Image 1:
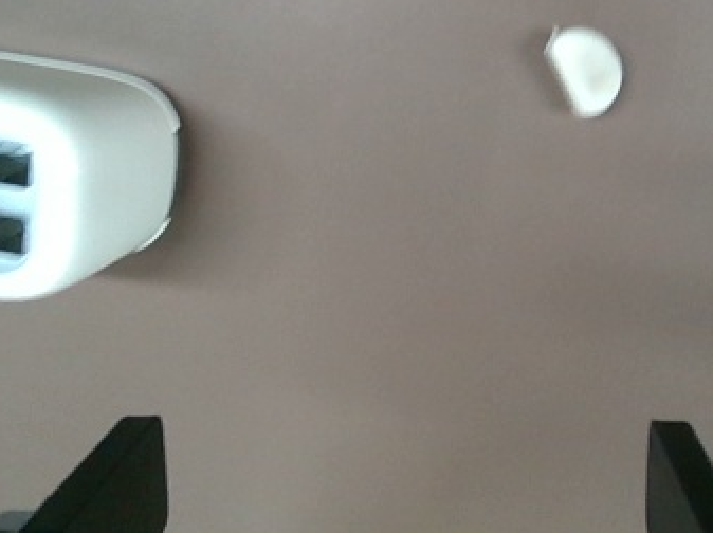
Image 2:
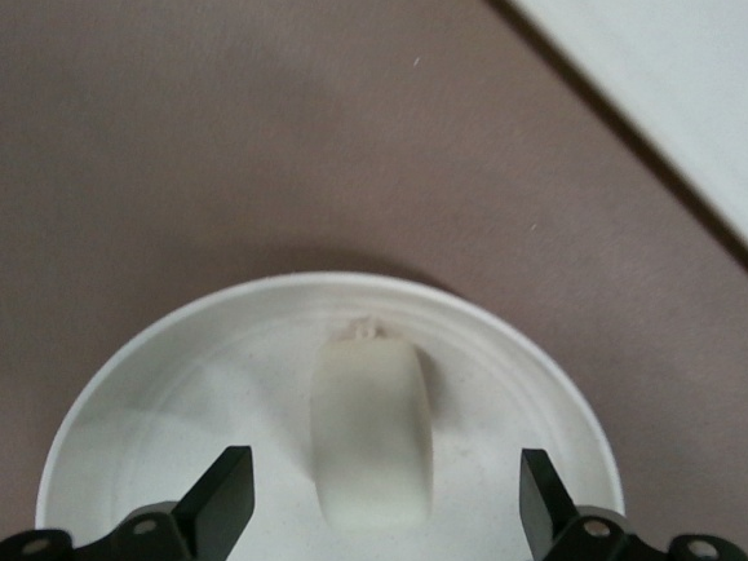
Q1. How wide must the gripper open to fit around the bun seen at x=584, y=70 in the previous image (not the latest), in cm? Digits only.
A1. 4.9

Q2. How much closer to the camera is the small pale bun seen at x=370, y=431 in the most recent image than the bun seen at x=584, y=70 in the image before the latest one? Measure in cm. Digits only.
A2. 43.3

